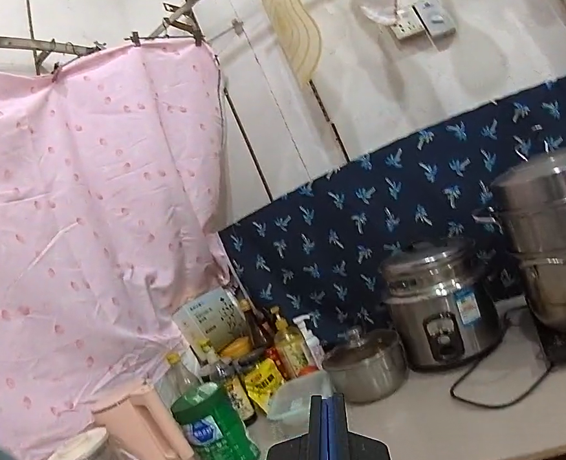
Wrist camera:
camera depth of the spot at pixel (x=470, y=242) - 32.4in
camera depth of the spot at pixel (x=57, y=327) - 28.1in
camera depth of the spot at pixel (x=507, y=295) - 38.4in
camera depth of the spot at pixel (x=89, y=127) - 39.6in
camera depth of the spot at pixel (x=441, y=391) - 28.0in
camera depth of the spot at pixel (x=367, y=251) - 43.8in
